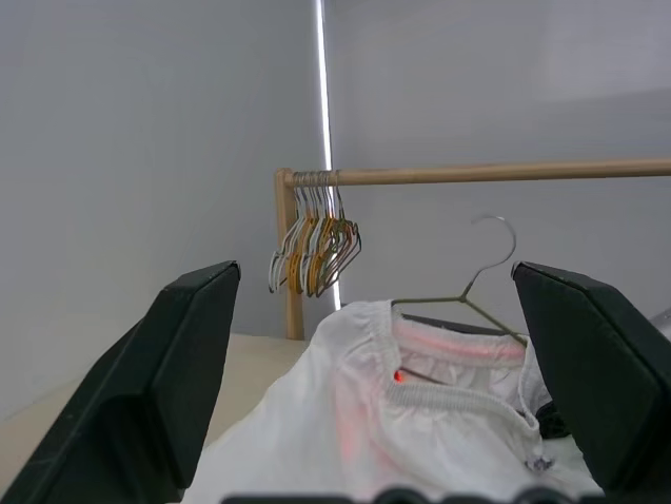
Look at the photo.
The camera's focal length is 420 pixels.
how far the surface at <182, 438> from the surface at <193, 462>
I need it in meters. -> 0.008
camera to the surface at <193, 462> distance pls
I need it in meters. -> 0.074
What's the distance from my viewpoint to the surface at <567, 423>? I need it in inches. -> 3.3
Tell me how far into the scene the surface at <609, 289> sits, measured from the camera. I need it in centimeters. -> 7.8
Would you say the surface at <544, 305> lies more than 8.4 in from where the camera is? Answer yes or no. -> no
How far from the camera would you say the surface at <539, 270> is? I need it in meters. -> 0.096
